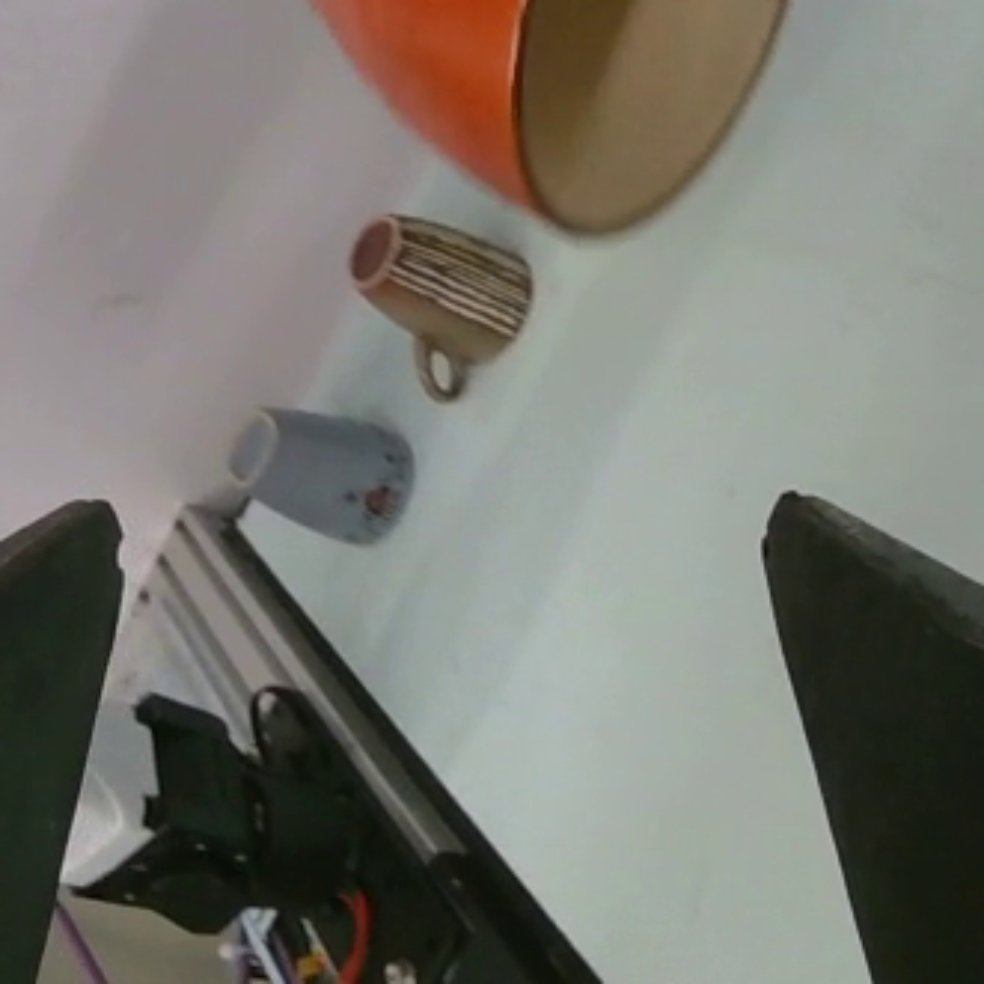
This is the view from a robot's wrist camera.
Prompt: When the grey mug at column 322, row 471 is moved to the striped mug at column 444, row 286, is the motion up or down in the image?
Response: up

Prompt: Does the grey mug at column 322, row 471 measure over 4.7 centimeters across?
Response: yes

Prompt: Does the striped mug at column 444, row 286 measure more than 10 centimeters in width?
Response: no

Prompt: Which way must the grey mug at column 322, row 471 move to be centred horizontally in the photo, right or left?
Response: right

